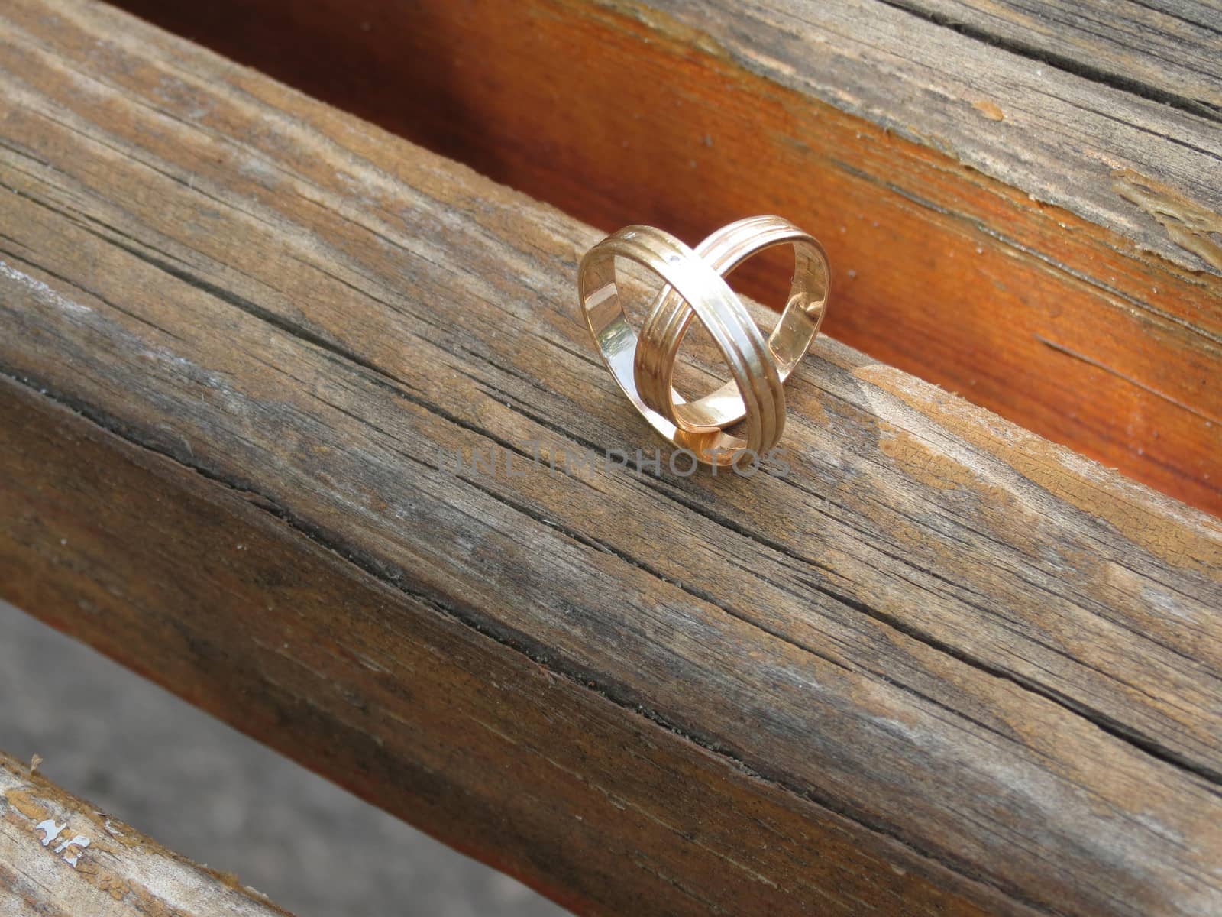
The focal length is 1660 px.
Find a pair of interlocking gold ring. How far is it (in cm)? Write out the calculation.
Pixel: (721, 324)
Endpoints: (626, 226), (780, 437)
Apparent size = √((780 − 626)² + (437 − 226)²) = 261 px
Actual size ≈ 2.0 cm
Distance from the camera = focal length × actual size ÷ apparent size = 1660 × 2.0 ÷ 261 = 12.7 cm
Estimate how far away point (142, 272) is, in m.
0.133
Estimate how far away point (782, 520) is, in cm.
12.5
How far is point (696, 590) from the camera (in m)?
0.122
